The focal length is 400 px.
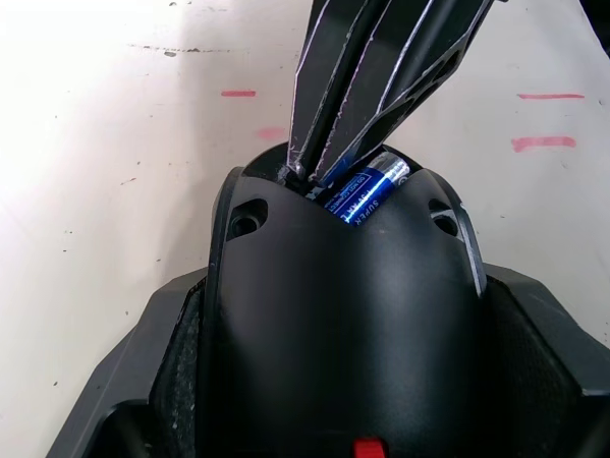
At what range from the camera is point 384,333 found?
0.240ft

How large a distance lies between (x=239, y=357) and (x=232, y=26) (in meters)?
0.122

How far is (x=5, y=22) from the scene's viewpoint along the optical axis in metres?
0.140

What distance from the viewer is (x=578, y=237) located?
4.35 inches

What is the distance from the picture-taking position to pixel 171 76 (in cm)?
13.2

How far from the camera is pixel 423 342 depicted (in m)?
0.073

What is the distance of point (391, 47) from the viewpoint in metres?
0.076

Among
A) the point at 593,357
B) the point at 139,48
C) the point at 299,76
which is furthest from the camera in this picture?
the point at 139,48

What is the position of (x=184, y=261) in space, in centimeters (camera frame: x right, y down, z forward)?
(-3.1, 0.8, 10.2)

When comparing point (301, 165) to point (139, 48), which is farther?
point (139, 48)

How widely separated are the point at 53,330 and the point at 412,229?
0.085m

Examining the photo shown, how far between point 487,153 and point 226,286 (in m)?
0.091

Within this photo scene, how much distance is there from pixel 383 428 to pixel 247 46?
12.6cm

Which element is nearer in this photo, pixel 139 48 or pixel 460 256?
pixel 460 256

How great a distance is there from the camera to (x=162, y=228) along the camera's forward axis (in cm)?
10.6

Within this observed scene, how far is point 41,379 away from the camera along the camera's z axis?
0.286 feet

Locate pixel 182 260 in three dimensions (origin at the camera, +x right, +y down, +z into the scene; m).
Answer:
(-0.031, 0.008, 0.102)

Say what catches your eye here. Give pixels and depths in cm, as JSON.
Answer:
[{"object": "blue battery", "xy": [367, 190], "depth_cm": 8.5}]
